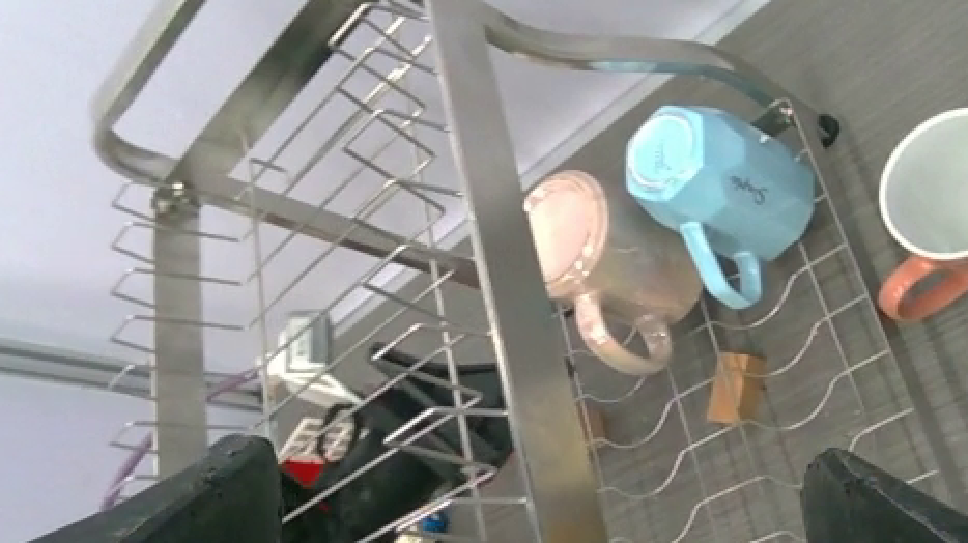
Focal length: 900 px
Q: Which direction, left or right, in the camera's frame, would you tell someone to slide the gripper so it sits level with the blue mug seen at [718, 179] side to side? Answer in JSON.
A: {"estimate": "right"}
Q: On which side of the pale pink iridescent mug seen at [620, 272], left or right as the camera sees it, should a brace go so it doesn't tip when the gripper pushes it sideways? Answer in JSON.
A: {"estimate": "right"}
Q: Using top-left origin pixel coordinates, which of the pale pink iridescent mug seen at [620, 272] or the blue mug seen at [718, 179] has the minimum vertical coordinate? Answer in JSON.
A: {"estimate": "the blue mug"}
